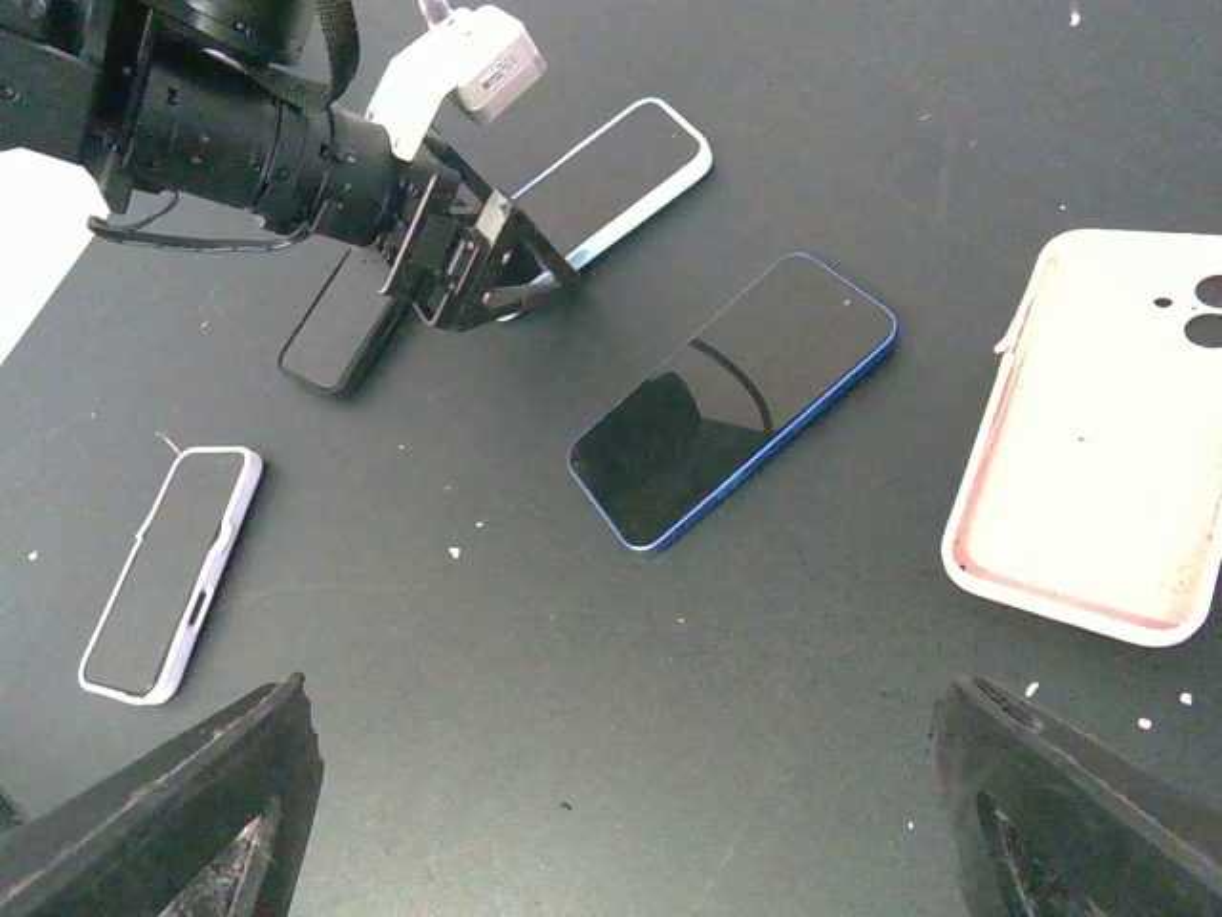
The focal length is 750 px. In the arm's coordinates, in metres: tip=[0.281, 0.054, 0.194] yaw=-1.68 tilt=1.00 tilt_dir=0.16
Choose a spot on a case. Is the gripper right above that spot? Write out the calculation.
Case: pixel (1083, 516)
Where the gripper would land: (838, 810)
Error right in the picture ≈ 0.094 m
Error up in the picture ≈ 0.089 m
Picture right, in the arm's axes = (cos(yaw), sin(yaw)) = (cos(-1.68), sin(-1.68)) = (-0.109, -0.994)
Picture up, in the arm's axes = (-sin(yaw), cos(yaw)) = (0.994, -0.109)
Move = error right · picture right + error up · picture up = 0.094 · (-0.109, -0.994) + 0.089 · (0.994, -0.109) = (0.078, -0.103) m
Target = tip + move = (0.281, 0.054) + (0.078, -0.103) = (0.359, -0.049) m
Distance to move = √(0.078² + (-0.103)²) = 0.129 m
Lined up (within 0.02 m)? 0.129 ≥ 0.02, so no
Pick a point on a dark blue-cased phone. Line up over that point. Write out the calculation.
Dark blue-cased phone: pixel (804, 333)
Where the gripper would land: (838, 810)
Error right in the picture ≈ 0.013 m, ignoring height (the point only appears left of the landing spot because of the viewpoint)
Error up in the picture ≈ 0.188 m
Picture right, in the arm's axes = (cos(yaw), sin(yaw)) = (cos(-1.68), sin(-1.68)) = (-0.109, -0.994)
Picture up, in the arm's axes = (-sin(yaw), cos(yaw)) = (0.994, -0.109)
Move = error right · picture right + error up · picture up = 0.013 · (-0.109, -0.994) + 0.188 · (0.994, -0.109) = (0.185, -0.033) m
Target = tip + move = (0.281, 0.054) + (0.185, -0.033) = (0.466, 0.021) m
Distance to move = √(0.185² + (-0.033)²) = 0.188 m
Lined up already (within 0.02 m)? 0.188 ≥ 0.02, so no
